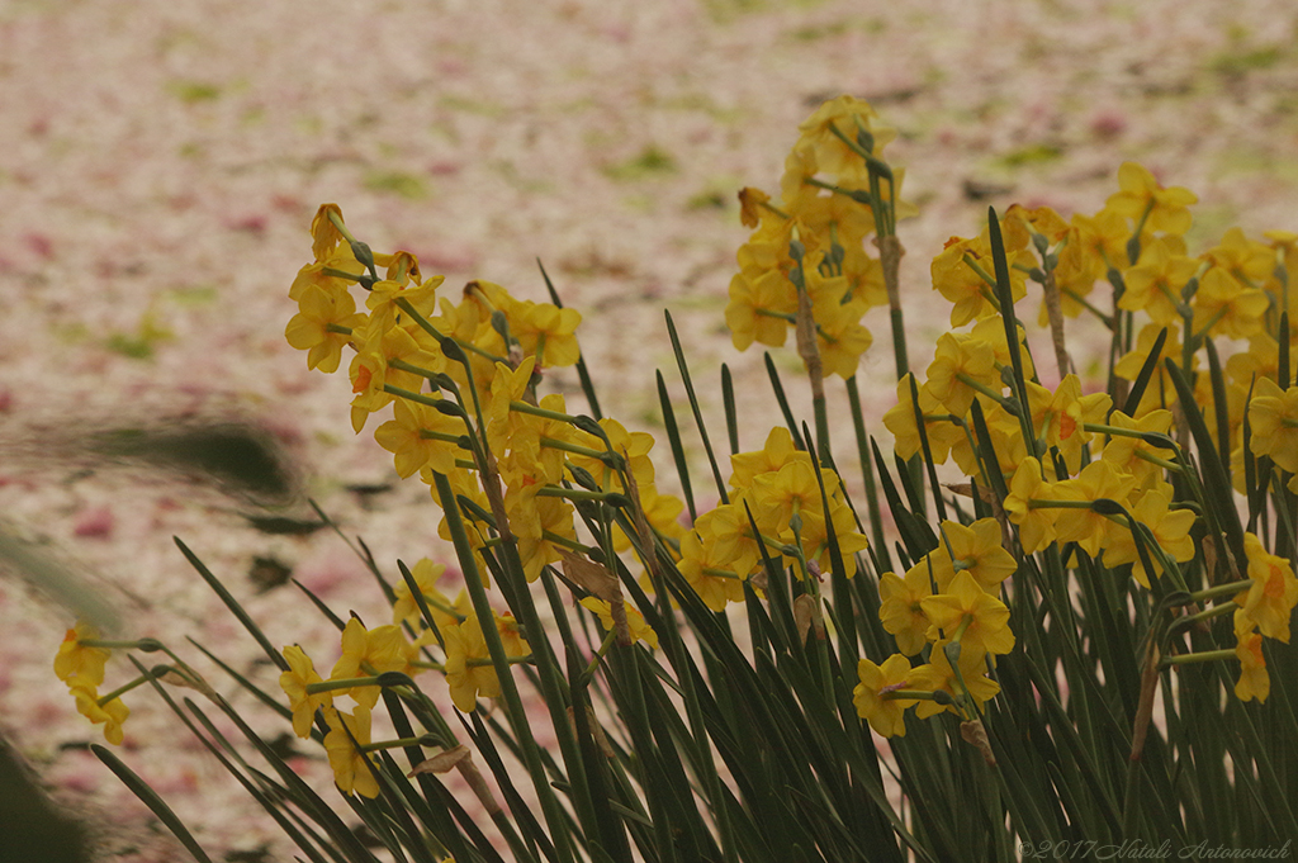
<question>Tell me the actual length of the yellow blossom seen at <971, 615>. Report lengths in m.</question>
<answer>Around 0.034 meters.</answer>
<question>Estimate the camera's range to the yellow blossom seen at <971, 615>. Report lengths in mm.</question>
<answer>Around 564 millimeters.</answer>
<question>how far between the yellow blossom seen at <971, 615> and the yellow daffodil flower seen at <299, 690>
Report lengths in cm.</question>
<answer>Around 26.1 centimeters.</answer>
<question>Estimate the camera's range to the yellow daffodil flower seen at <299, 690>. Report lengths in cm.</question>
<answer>Around 58.8 centimeters.</answer>
